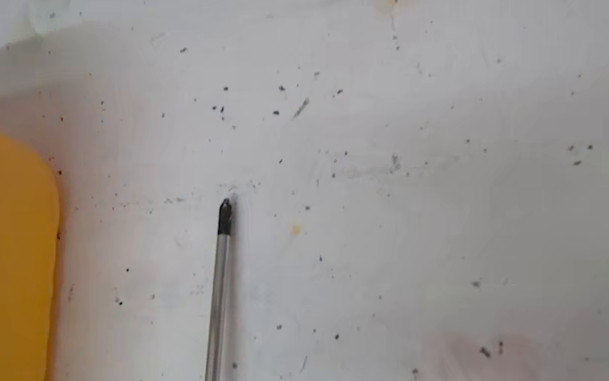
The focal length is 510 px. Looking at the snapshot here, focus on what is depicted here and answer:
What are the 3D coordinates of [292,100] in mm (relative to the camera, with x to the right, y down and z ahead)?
(-5, -37, 224)

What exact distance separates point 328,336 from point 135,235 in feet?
0.336

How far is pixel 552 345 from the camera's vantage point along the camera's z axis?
15.8 centimetres

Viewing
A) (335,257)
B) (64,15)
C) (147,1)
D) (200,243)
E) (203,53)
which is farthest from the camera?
(64,15)

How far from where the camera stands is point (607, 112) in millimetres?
170

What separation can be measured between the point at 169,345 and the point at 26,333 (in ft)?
0.193

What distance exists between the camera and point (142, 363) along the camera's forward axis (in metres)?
0.216

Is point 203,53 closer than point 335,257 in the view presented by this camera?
No

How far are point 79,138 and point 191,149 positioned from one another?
71 mm

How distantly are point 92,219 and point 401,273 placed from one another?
15.1 centimetres

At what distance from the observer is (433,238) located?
7.21 inches

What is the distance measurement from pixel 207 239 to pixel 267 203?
0.031 metres

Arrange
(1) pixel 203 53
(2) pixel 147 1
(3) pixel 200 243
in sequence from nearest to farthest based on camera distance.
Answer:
1. (3) pixel 200 243
2. (1) pixel 203 53
3. (2) pixel 147 1

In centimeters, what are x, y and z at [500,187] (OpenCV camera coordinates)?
(7.1, -0.1, 17.9)

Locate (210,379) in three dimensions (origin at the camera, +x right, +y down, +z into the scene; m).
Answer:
(-0.036, 0.068, 0.199)

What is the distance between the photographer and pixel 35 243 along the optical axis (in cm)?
22.9

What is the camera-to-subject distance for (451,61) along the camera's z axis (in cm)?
20.0

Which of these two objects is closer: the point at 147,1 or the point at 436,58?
the point at 436,58

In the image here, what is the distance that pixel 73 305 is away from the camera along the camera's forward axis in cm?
23.7

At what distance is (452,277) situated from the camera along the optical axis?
0.177 metres

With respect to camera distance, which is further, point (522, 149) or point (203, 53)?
point (203, 53)

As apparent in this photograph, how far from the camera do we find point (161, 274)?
22.5cm

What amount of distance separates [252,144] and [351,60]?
0.055 meters
